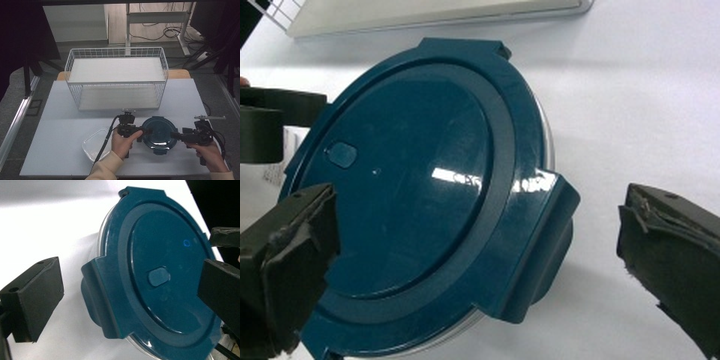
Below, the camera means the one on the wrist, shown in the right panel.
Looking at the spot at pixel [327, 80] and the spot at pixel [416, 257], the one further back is the spot at pixel [327, 80].
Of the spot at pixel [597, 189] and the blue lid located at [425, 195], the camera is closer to the blue lid located at [425, 195].
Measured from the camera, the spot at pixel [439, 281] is 11.1 cm away.
